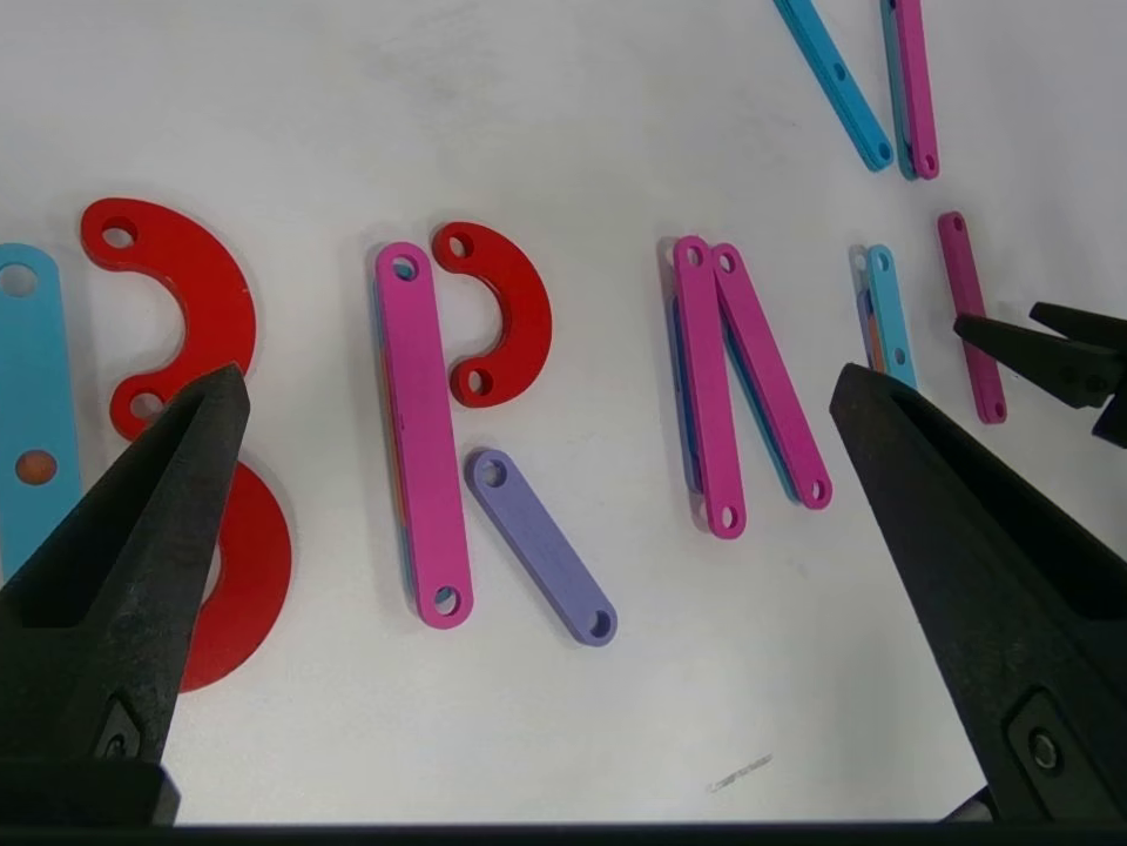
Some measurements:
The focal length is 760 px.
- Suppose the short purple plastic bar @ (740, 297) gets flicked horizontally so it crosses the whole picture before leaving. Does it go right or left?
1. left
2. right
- 1.
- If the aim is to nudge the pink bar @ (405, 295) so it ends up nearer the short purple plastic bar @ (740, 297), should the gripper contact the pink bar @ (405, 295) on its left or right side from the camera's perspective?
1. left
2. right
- 1.
